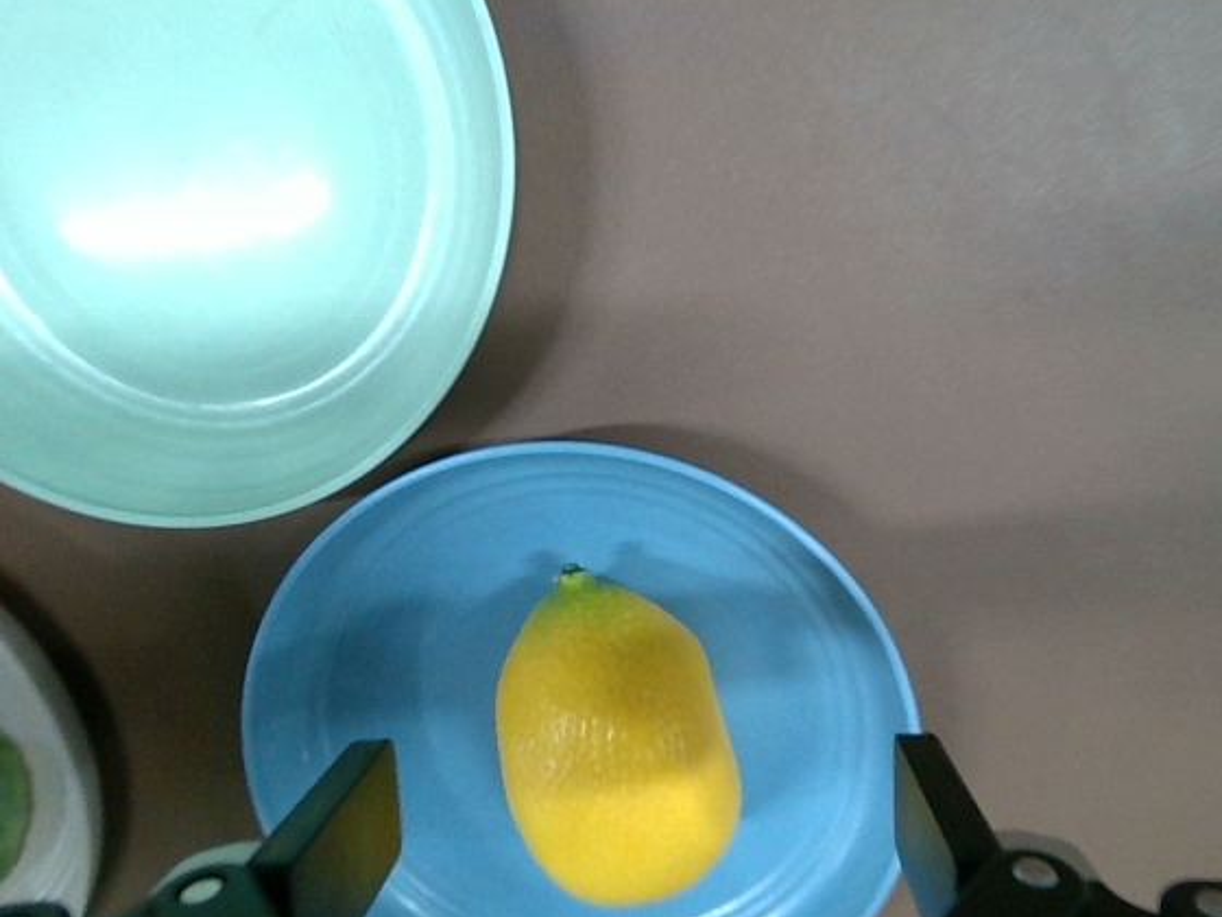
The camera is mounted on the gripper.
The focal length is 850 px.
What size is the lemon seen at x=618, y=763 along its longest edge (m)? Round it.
0.09 metres
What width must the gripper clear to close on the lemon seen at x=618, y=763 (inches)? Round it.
2 inches
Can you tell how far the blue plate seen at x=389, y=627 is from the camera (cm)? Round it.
25 centimetres
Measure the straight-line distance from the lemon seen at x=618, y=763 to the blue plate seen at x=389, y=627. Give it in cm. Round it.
9 centimetres
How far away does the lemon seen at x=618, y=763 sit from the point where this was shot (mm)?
199 millimetres
